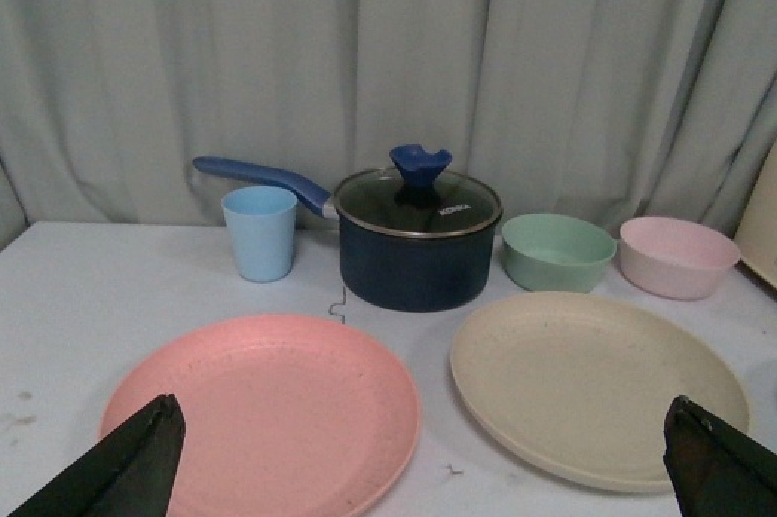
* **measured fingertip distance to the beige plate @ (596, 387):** 43.2 centimeters
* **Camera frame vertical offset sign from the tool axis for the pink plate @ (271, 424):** down
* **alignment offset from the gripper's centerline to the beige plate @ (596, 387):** right 18.7 centimeters, then down 25.2 centimeters
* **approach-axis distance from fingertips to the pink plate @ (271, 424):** 25.4 centimeters
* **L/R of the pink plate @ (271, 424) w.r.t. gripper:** left
